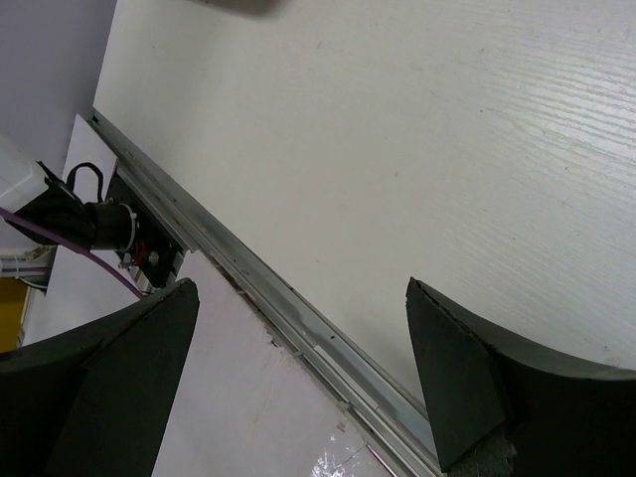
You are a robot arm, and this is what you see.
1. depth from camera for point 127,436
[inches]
About 3.7 in
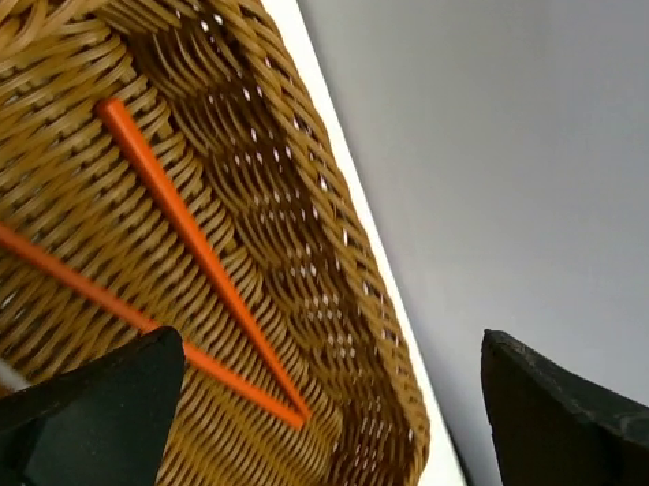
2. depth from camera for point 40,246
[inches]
About 6.8 in
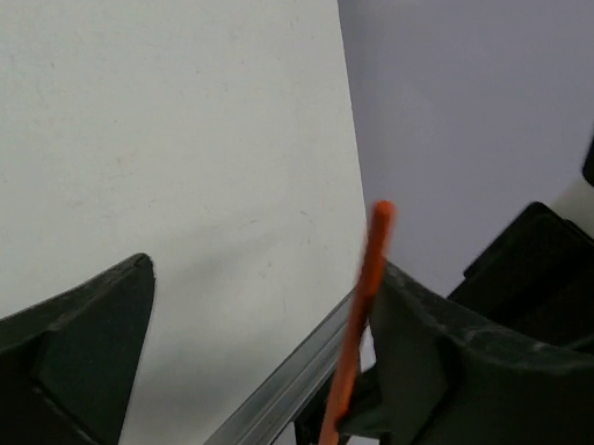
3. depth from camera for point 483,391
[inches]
About 2.6 in
